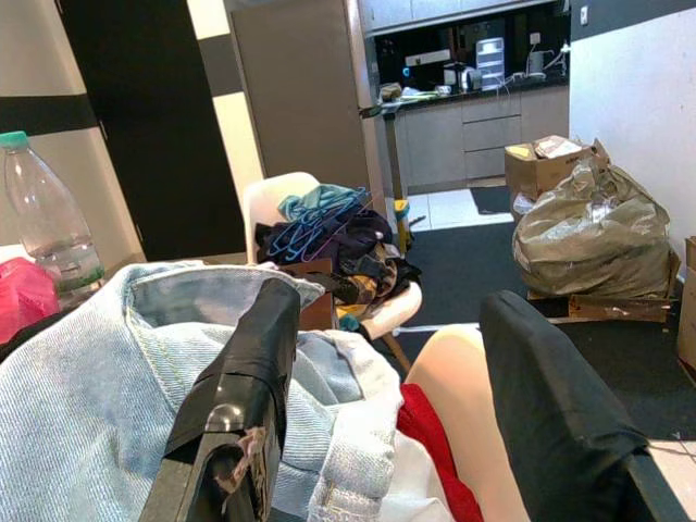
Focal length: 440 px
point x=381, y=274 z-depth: 114cm
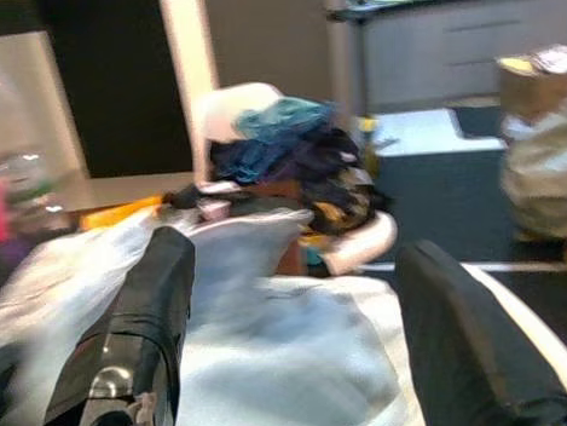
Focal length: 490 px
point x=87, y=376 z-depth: 6cm
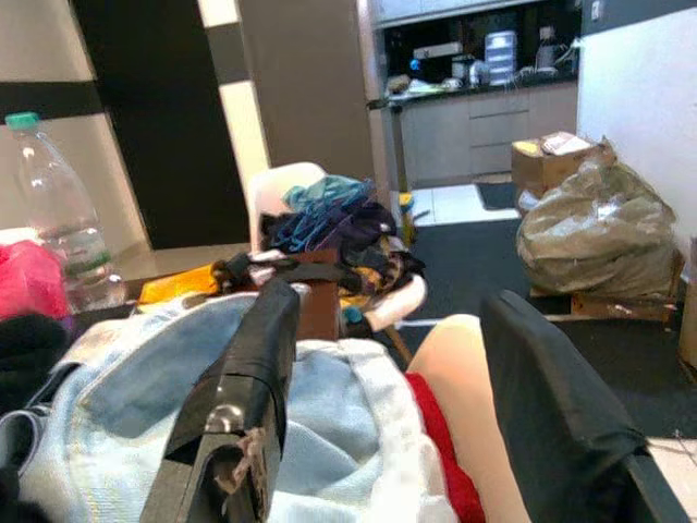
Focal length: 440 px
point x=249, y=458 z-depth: 6cm
